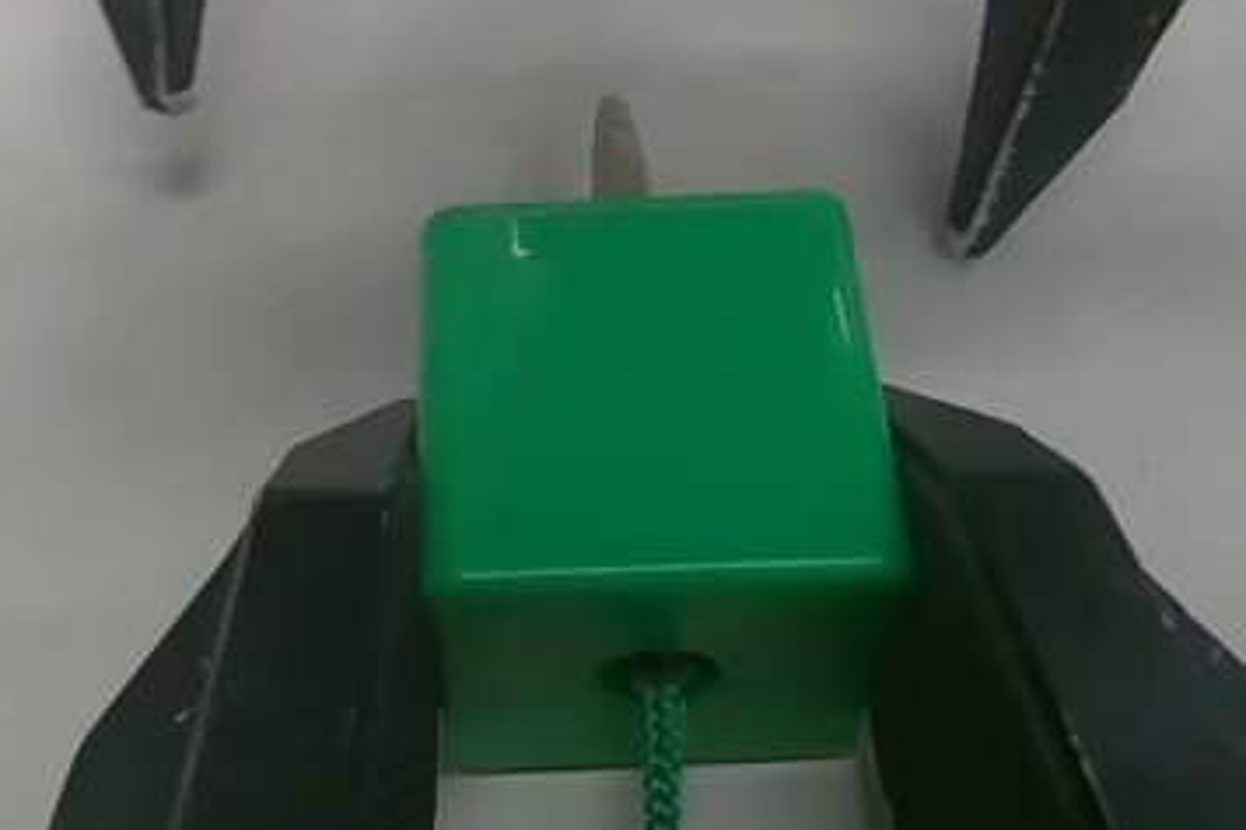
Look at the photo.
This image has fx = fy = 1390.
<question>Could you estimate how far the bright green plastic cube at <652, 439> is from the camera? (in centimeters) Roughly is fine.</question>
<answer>The range from the camera to the bright green plastic cube at <652, 439> is 8 cm.</answer>
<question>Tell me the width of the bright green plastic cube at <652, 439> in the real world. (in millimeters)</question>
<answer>The estimated width of the bright green plastic cube at <652, 439> is 27 mm.</answer>
